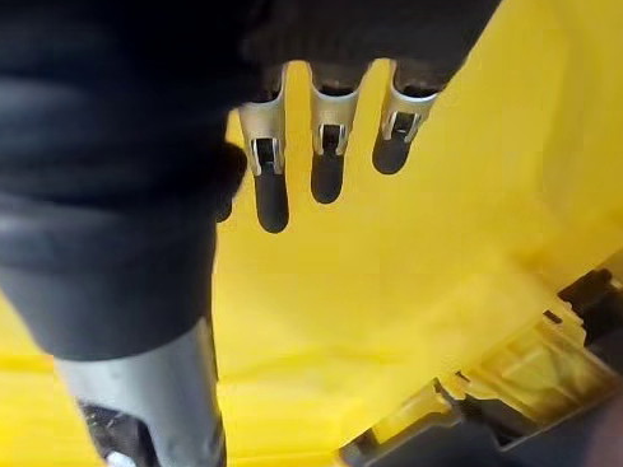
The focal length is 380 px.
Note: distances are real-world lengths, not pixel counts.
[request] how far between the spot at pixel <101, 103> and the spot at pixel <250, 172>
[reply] approximately 13.2 cm
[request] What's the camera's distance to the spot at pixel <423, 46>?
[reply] approximately 7.1 cm
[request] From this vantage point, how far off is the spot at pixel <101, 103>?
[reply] approximately 4.2 cm
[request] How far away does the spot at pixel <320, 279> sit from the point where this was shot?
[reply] approximately 21.7 cm
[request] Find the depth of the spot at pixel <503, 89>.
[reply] approximately 18.7 cm
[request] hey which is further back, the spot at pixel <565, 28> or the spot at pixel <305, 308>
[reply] the spot at pixel <305, 308>
